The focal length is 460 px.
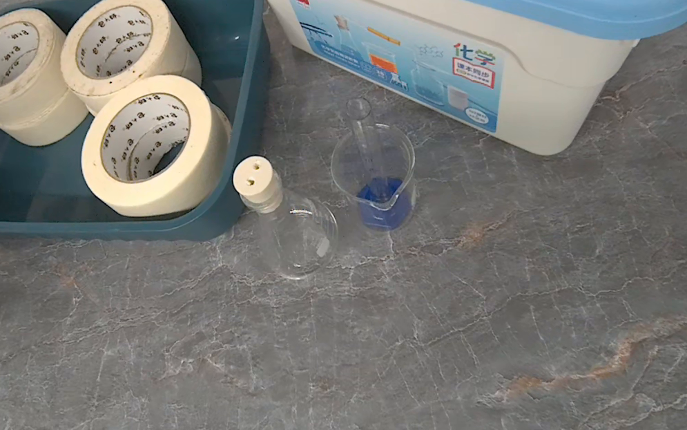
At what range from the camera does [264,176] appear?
283 mm

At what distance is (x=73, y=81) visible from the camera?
402 mm

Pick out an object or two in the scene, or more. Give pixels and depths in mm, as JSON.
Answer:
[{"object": "stoppered flask", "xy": [295, 237], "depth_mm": 392}]

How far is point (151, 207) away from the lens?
0.347 metres

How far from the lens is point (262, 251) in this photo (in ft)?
1.293

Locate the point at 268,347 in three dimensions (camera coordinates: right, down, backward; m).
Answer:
(-0.060, 0.095, -0.363)

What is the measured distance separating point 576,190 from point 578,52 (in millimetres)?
135

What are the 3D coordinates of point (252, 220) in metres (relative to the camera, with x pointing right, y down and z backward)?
(-0.082, 0.004, -0.407)

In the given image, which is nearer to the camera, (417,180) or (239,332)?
(239,332)

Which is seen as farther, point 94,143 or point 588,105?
point 94,143

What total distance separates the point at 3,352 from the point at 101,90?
24.3 cm

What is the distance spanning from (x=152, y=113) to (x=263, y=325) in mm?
201

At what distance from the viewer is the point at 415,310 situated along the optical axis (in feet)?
1.170

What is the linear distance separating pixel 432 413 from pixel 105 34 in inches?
16.72

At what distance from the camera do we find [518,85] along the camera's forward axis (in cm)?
31.1

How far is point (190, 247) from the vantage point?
1.331ft

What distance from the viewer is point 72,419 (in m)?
0.367

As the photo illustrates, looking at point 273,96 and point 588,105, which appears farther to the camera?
point 273,96
